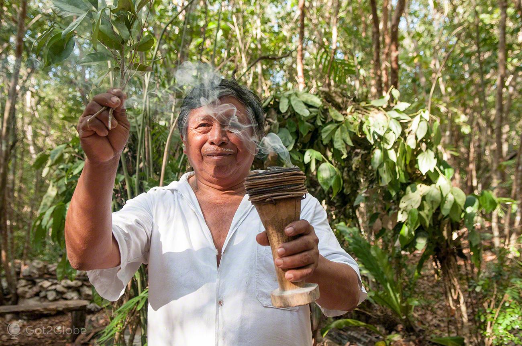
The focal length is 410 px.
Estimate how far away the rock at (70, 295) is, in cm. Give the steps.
Opposite edges: (62, 296), (79, 296)
True size ≈ 32.4 cm
Size in the image = 79 − 62 = 17 px
Distance from the camera = focal length × true size ÷ size in the image = 410 × 32.4 ÷ 17 = 781.4 cm
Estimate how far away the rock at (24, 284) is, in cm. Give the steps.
Opposite edges: (17, 285), (32, 282)
True size ≈ 27.8 cm
Size in the image = √((32 − 17)² + (285 − 282)²) = 15 px
Distance from the camera = focal length × true size ÷ size in the image = 410 × 27.8 ÷ 15 = 759.9 cm
